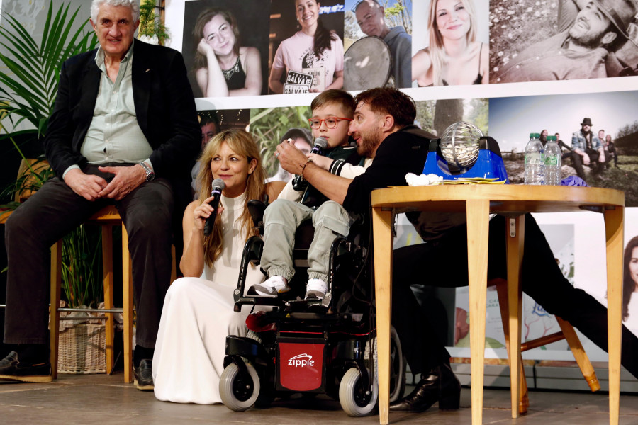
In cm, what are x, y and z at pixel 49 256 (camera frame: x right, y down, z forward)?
(-131, 21, 714)

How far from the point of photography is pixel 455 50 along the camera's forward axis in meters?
7.18

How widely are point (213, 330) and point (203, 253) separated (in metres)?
0.57

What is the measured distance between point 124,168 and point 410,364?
1976 mm

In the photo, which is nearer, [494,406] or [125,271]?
[494,406]

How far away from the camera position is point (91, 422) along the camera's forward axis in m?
4.43

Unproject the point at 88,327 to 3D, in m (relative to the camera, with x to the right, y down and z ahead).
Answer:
(-1.23, 0.61, 7.83)

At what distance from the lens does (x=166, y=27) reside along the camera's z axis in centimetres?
823

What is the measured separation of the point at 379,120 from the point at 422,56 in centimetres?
141

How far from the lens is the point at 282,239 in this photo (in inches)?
210

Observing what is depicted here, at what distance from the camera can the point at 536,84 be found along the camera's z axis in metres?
6.91

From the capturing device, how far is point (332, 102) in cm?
642

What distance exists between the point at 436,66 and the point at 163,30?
1.76 meters

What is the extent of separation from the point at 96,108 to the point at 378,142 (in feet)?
6.07

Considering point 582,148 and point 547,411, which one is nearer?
point 547,411

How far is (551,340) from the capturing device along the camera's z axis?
19.5 ft

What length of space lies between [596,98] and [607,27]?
330 mm

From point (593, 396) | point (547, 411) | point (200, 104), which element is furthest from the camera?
point (200, 104)

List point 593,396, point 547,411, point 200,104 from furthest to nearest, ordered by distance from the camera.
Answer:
1. point 200,104
2. point 593,396
3. point 547,411

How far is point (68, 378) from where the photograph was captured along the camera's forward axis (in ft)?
23.5

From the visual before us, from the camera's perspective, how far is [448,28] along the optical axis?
23.7 feet

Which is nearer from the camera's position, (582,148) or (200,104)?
(582,148)

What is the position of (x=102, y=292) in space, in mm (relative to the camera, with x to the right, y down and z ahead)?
(-1229, 453, 8328)
